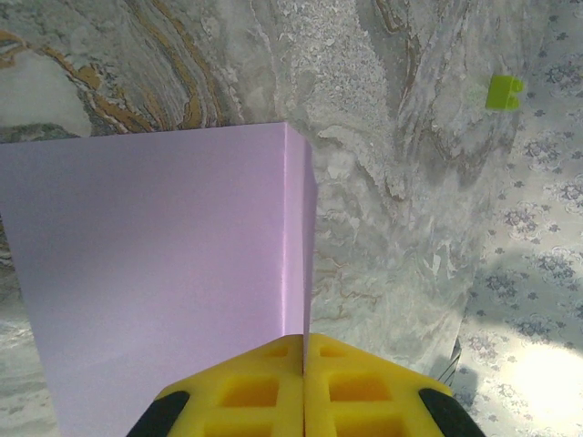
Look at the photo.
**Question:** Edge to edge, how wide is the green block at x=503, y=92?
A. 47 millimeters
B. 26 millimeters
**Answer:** B

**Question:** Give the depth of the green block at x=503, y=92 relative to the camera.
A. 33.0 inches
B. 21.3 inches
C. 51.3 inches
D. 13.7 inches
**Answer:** D

